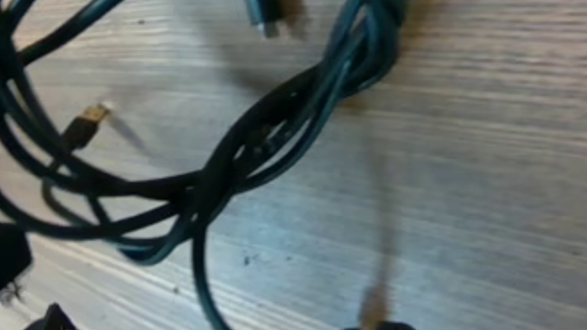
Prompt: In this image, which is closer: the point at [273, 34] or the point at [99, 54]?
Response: The point at [273, 34].

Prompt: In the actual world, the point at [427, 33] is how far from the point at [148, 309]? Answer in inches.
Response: Roughly 10.0 inches.

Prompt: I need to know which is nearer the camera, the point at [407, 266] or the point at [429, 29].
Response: The point at [429, 29].

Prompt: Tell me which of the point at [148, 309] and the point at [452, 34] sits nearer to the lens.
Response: The point at [452, 34].

